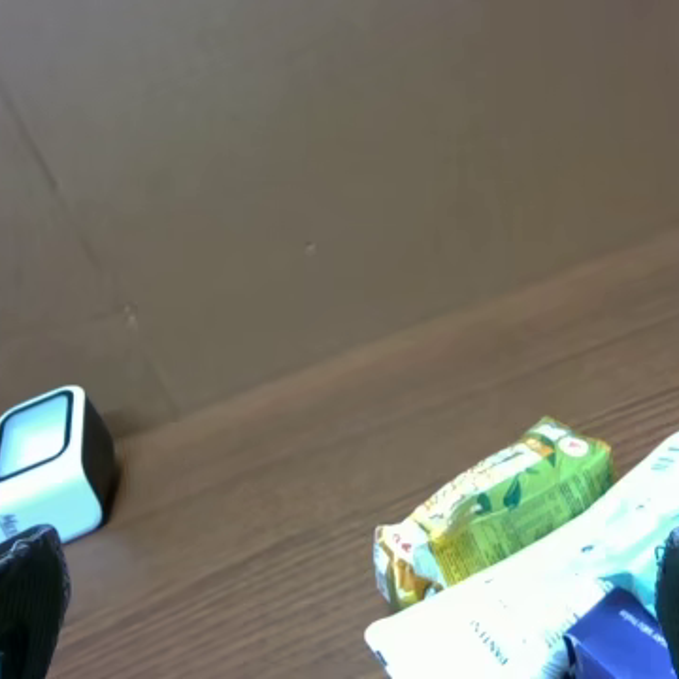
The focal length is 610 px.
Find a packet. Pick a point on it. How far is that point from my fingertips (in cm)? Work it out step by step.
Where the fingertips would meet: pixel (357, 561), depth ≈ 9.5 cm
Packet: pixel (538, 481), depth ≈ 30.8 cm
Ahead = object depth - fingertip depth = 30.8 - 9.5 = 21.3 cm
Right of the fingertips ≈ 9.1 cm
Down from the fingertips ≈ 3.8 cm
Straight-line distance = sqrt(ahead^2 + right^2 + down^2) = sqrt(21.3^2 + 9.1^2 + 3.8^2) = 23.5 cm
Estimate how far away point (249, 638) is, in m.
0.343
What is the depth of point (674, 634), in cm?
9.0
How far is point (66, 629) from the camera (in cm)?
40.7
